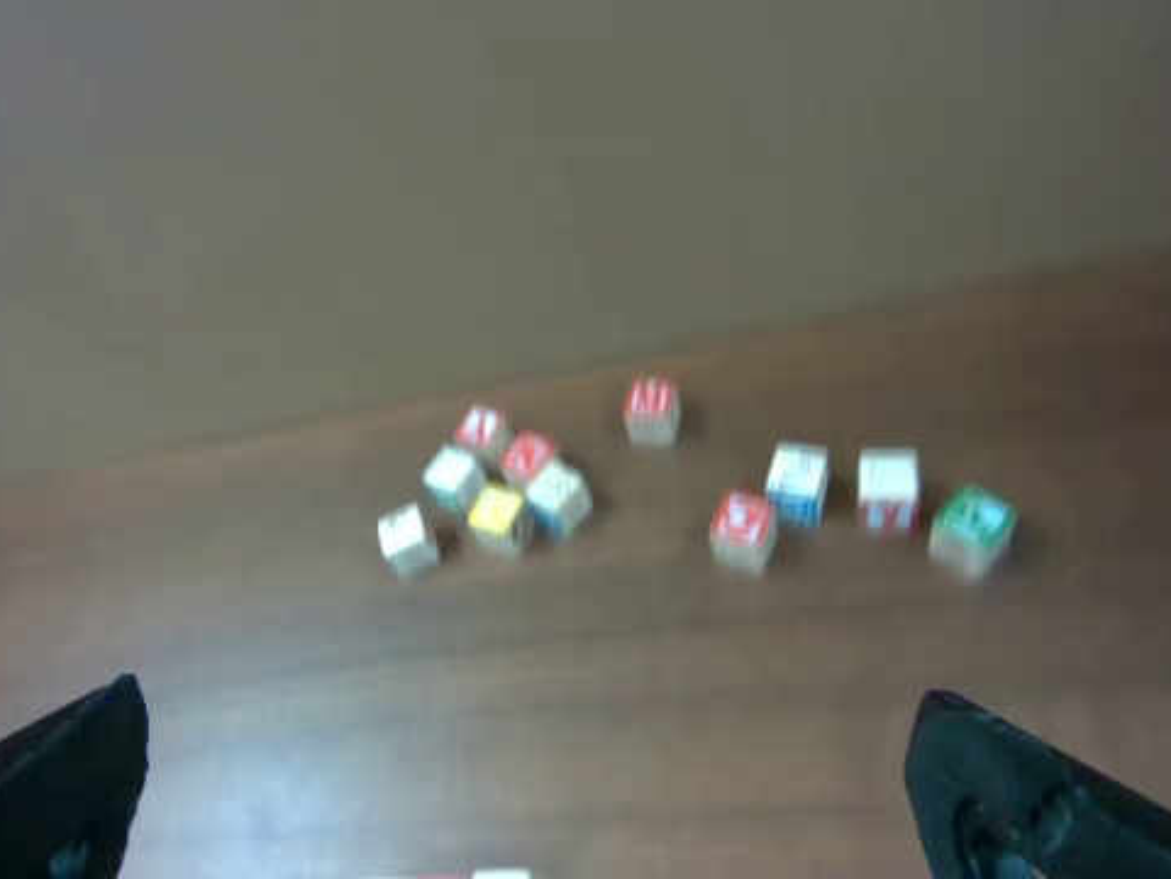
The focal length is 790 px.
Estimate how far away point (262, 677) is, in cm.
52.4
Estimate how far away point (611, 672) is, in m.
0.45
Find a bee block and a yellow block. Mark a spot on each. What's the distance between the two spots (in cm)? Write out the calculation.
Bee block: pixel (977, 521), depth: about 41.3 cm
Yellow block: pixel (498, 509), depth: about 51.3 cm
Gap across the image: about 25.4 cm
Depth gap = 51.3 - 41.3 = 10.0 cm
Distance = sqrt(gap across the image^2 + depth gap^2) = sqrt(25.4^2 + 10.0^2) = 27.3 cm
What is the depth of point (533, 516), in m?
0.52
